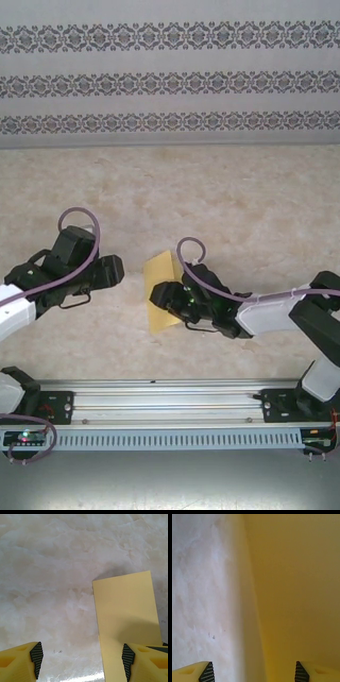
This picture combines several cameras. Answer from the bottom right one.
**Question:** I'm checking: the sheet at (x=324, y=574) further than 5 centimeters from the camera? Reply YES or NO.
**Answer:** YES

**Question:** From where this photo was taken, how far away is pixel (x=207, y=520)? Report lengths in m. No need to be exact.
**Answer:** Close to 0.17 meters.

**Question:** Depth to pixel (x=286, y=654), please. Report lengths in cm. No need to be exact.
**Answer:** I'd estimate 12 centimeters.

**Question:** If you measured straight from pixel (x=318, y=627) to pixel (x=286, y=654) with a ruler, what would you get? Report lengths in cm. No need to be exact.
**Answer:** About 3 centimeters apart.

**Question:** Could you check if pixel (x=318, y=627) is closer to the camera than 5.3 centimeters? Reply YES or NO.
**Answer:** NO

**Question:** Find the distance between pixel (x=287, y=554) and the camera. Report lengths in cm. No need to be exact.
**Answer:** Roughly 11 centimeters from the viewpoint.

